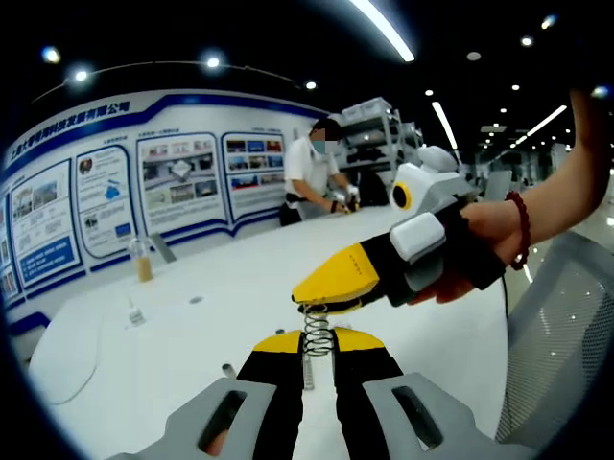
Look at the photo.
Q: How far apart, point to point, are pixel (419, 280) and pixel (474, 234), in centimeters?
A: 7.8 cm
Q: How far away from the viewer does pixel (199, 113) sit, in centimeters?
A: 178.1 cm
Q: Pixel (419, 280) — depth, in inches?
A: 4.5 in
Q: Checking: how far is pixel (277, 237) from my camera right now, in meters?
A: 1.090 m
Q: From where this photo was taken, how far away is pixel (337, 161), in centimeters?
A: 263.4 cm
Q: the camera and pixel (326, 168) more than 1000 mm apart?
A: yes
